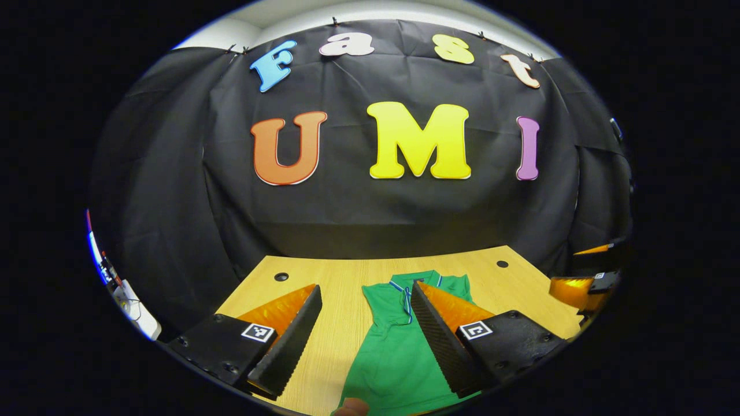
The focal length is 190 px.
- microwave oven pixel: Microwave oven not visible.
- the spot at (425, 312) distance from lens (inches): 4.1
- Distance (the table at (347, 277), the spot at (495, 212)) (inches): 23.6
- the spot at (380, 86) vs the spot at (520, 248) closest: spot at (380, 86)
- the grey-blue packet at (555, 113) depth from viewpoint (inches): Not in this picture.
